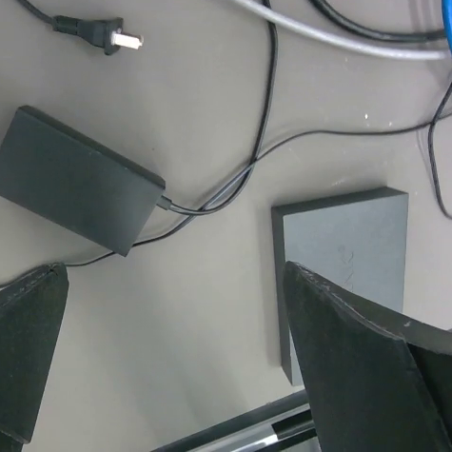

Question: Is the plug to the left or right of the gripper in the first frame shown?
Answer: Left

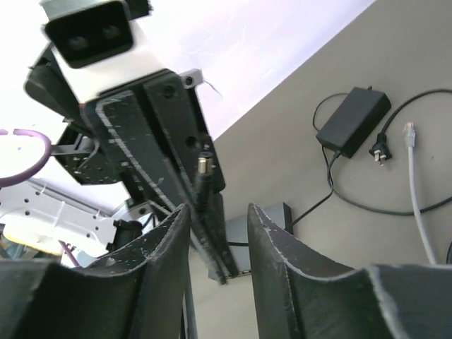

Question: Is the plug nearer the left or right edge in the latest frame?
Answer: Right

